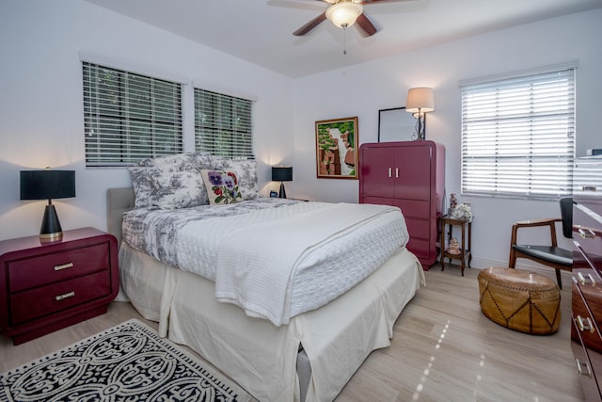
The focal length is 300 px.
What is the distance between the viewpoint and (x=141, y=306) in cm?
247

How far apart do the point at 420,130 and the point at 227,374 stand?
3.47 metres

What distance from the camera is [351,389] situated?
165 centimetres

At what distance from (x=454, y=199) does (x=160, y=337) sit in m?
3.40

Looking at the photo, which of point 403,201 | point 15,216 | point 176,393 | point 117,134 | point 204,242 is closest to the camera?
point 176,393

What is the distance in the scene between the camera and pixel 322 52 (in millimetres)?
3910

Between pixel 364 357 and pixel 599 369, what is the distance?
1.06 metres

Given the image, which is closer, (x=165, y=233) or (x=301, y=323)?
(x=301, y=323)

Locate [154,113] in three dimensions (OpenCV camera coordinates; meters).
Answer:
(-1.59, -0.95, 3.29)

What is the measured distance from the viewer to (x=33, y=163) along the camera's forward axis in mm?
2490

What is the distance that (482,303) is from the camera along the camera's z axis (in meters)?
2.45

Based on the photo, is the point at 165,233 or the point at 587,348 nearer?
the point at 587,348

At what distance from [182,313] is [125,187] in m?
1.64

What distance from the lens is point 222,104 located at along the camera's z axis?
4.04 metres

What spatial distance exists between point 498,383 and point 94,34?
4.09 m

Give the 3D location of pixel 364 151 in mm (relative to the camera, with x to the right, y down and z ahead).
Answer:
(807, -634, 3840)

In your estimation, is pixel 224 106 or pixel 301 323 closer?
pixel 301 323

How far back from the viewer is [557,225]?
3.15 meters

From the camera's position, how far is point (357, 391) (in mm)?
1633

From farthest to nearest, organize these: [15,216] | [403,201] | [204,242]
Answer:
[403,201]
[15,216]
[204,242]

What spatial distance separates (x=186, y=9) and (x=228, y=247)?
246cm

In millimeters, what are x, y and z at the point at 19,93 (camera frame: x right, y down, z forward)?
(-2233, -850, 2395)

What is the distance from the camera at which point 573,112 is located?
302 cm
